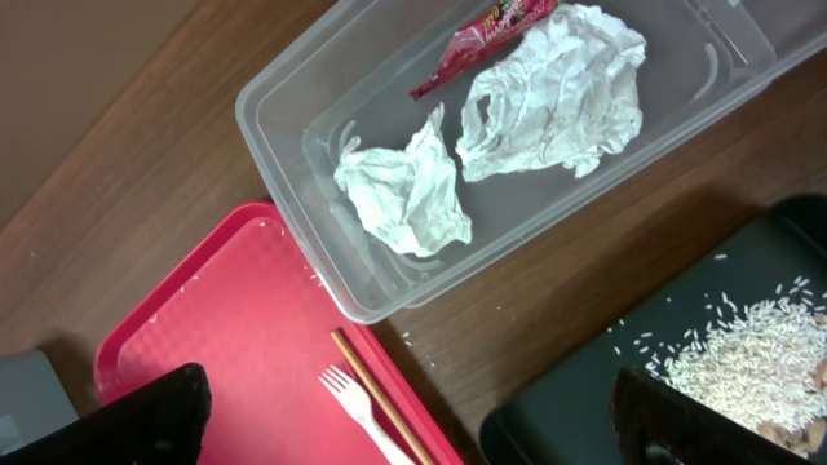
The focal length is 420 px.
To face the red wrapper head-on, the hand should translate 5.2 centimetres to the right and 7.3 centimetres up.
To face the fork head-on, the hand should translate 5.7 centimetres to the left and 20.6 centimetres down.
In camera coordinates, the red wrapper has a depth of 31.6 centimetres.
